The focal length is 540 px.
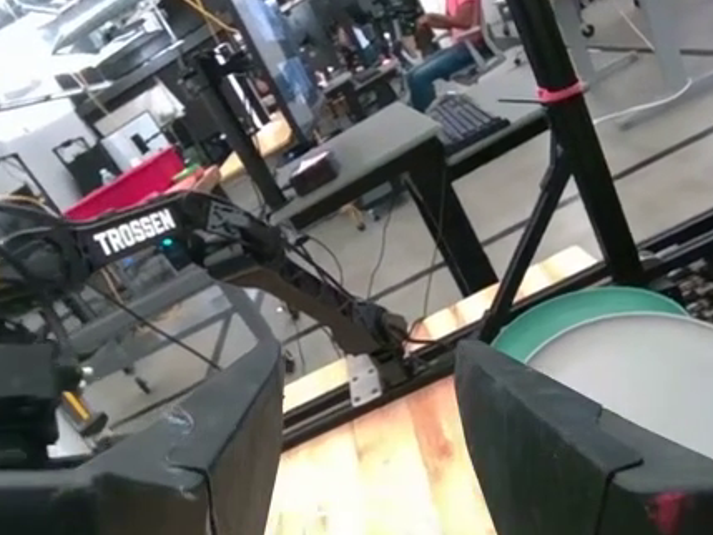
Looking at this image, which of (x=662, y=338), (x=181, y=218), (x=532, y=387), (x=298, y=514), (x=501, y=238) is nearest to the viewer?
(x=532, y=387)

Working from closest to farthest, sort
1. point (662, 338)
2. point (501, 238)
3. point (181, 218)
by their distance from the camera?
point (181, 218) → point (662, 338) → point (501, 238)

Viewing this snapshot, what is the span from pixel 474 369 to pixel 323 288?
60.2 cm

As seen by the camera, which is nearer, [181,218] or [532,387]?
[532,387]

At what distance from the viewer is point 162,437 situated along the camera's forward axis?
6.4 cm

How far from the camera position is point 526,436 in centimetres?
7.9

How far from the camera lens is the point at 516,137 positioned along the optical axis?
1239 millimetres

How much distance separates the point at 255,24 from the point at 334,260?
2360mm

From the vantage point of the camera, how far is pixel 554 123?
0.688 metres

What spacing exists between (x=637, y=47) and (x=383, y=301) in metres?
2.992

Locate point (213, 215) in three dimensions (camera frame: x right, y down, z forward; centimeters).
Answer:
(-14.9, -5.4, 55.4)

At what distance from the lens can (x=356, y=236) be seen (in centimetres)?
378.4

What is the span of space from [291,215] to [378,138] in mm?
336

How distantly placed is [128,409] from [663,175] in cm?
318.1

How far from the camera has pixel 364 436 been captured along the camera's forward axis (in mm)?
796

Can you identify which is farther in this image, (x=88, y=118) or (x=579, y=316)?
(x=88, y=118)

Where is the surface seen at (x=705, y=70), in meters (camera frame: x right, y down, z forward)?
(2.092, -1.183, 3.316)

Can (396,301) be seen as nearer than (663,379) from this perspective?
No

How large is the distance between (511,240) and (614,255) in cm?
202.2

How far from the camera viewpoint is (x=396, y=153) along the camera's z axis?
4.072ft

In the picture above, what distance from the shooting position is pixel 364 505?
682 mm

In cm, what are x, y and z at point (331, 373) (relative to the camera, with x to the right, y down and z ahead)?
(-4.6, 18.9, 96.2)

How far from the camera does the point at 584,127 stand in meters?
0.680
